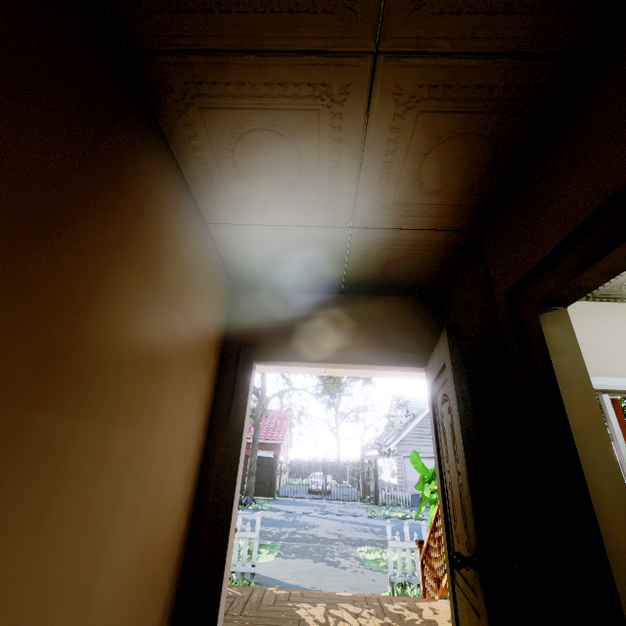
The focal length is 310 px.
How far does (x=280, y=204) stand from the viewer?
196 centimetres

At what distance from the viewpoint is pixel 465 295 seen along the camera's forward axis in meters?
2.38

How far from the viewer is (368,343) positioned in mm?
2705

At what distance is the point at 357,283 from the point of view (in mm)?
2758

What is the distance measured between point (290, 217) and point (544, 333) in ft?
5.11

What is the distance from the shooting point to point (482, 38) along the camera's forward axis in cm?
116

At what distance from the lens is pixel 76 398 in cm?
108

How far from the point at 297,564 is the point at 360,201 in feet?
29.1

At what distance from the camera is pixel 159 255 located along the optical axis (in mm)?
1579

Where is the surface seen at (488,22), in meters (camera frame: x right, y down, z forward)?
(0.63, -1.04, 1.12)

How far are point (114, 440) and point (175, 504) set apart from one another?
841mm

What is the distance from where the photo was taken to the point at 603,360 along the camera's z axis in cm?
261

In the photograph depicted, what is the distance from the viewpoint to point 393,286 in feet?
9.10

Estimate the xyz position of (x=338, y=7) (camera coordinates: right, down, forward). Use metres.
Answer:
(0.09, -1.07, 1.10)

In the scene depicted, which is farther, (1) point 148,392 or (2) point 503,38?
(1) point 148,392

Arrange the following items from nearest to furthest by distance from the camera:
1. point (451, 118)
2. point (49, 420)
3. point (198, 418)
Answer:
point (49, 420), point (451, 118), point (198, 418)

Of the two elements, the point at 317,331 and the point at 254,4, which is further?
the point at 317,331

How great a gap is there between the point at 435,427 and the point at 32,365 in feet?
7.52

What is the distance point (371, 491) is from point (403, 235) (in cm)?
2434

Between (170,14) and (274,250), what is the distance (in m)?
1.41

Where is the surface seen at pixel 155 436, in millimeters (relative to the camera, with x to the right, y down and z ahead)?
(-807, 632, 1599)

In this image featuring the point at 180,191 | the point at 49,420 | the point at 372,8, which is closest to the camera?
the point at 49,420

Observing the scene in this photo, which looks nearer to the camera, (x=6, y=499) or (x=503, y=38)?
(x=6, y=499)
